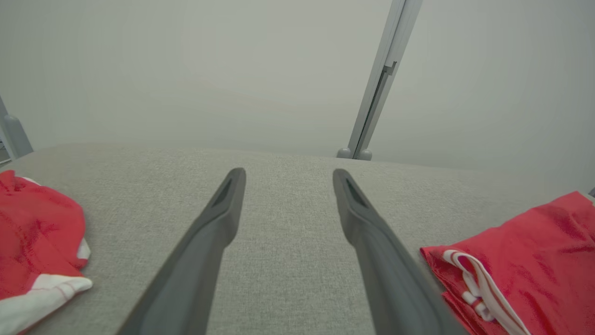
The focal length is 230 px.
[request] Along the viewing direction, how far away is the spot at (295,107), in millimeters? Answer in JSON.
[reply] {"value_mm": 627}
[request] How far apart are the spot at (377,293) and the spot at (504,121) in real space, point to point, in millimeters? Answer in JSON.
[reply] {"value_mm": 897}
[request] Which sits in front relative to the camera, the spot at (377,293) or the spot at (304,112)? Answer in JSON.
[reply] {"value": "spot at (377,293)"}
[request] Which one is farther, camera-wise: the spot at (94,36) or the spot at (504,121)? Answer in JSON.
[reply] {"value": "spot at (504,121)"}
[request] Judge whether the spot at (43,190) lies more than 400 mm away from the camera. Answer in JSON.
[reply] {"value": false}
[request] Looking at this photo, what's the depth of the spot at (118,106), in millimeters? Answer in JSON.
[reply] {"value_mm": 597}
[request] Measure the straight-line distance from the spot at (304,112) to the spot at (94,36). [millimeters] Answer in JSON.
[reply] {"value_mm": 536}
